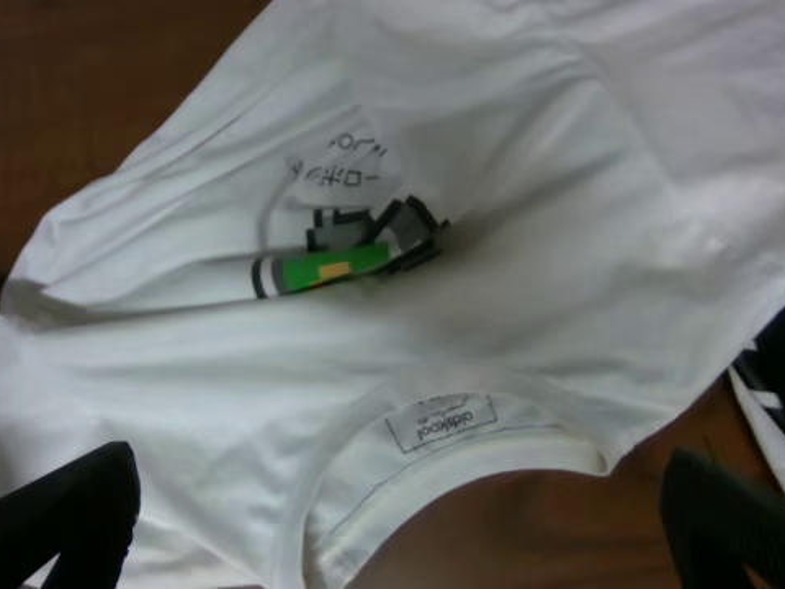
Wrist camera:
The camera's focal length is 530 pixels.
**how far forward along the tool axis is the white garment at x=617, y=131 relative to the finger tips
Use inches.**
10.1in.

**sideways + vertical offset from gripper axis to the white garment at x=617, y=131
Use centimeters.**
13.1cm to the right and 2.7cm up.

